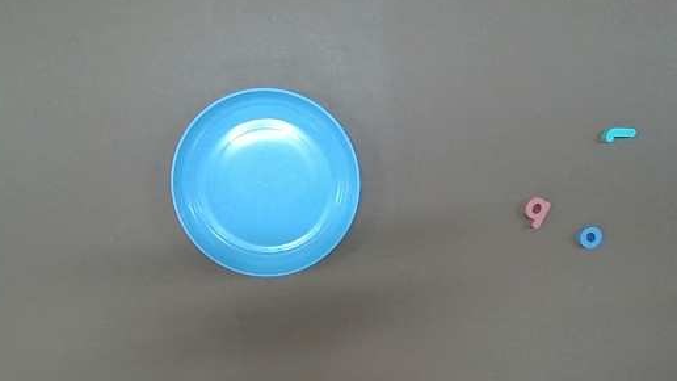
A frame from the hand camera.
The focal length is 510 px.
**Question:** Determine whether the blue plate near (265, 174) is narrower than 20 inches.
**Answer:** Yes.

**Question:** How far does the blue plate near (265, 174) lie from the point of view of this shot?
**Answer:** Approximately 55 centimetres.

